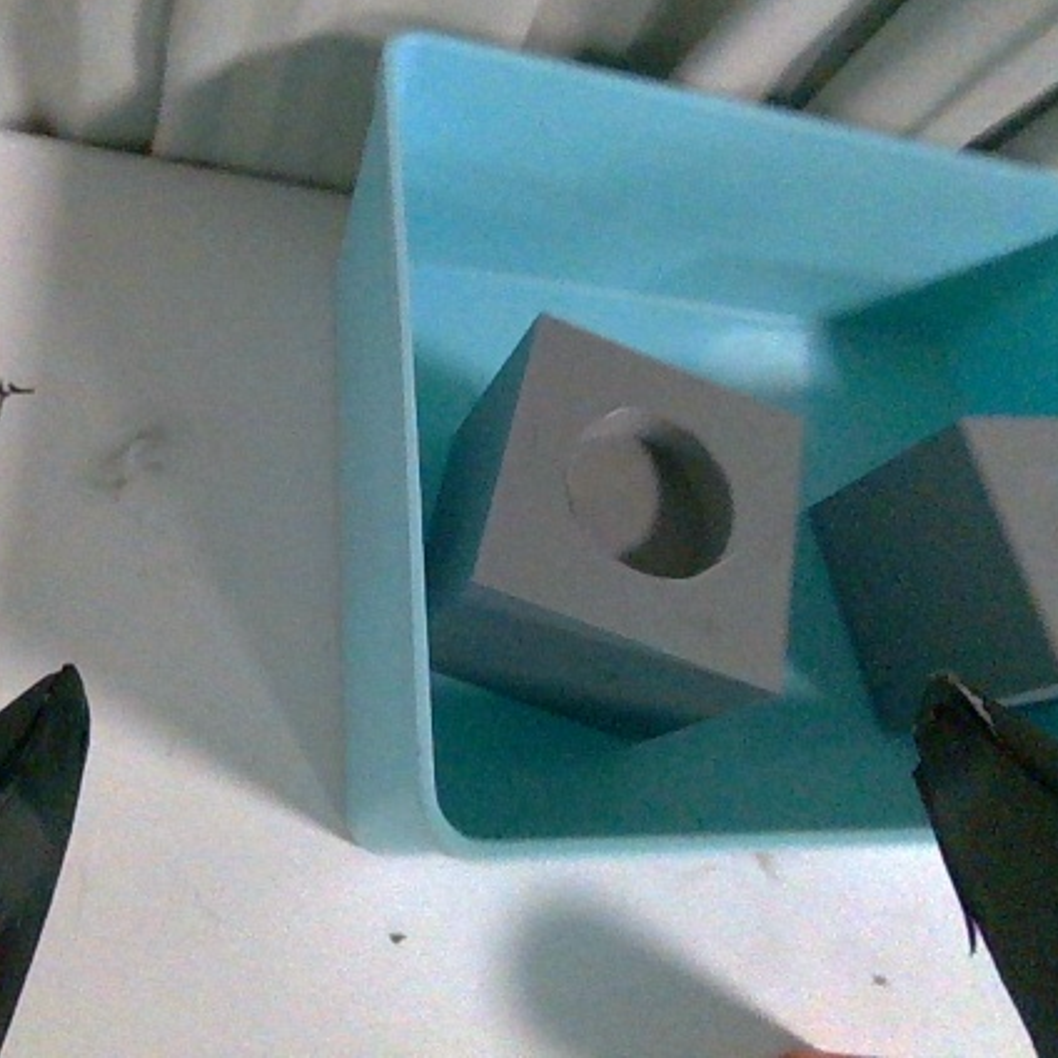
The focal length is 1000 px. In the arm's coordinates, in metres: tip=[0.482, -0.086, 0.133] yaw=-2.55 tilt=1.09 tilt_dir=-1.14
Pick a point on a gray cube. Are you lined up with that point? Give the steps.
Gray cube: at (610, 547)
Going straight down, the gripper lands at: (180, 928)
Gap right in the image ≈ 0.091 m
Gap up in the image ≈ 0.089 m
Image right, in the arm's axes = (cos(yaw), sin(yaw)) = (cos(-2.55), sin(-2.55)) = (-0.830, -0.558)
Image up, in the arm's axes = (-sin(yaw), cos(yaw)) = (0.558, -0.830)
Move = gap right · image right + gap up · image up = 0.091 · (-0.830, -0.558) + 0.089 · (0.558, -0.830) = (-0.026, -0.125) m
Target = tip + move = (0.482, -0.086) + (-0.026, -0.125) = (0.456, -0.211) m
Distance to move = √((-0.026)² + (-0.125)²) = 0.128 m
Lined up (within 0.02 m)? 0.128 ≥ 0.02, so no
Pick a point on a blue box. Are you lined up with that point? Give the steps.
Blue box: at (882, 285)
Going straight down, the gripper lands at: (180, 928)
Gap right in the image ≈ 0.257 m
Gap up in the image ≈ 0.256 m
Image right, in the arm's axes = (cos(yaw), sin(yaw)) = (cos(-2.55), sin(-2.55)) = (-0.830, -0.558)
Image up, in the arm's axes = (-sin(yaw), cos(yaw)) = (0.558, -0.830)
Move = gap right · image right + gap up · image up = 0.257 · (-0.830, -0.558) + 0.256 · (0.558, -0.830) = (-0.070, -0.356) m
Target = tip + move = (0.482, -0.086) + (-0.070, -0.356) = (0.412, -0.442) m
Distance to move = √((-0.070)² + (-0.356)²) = 0.363 m
Lined up (within 0.02 m)? 0.363 ≥ 0.02, so no
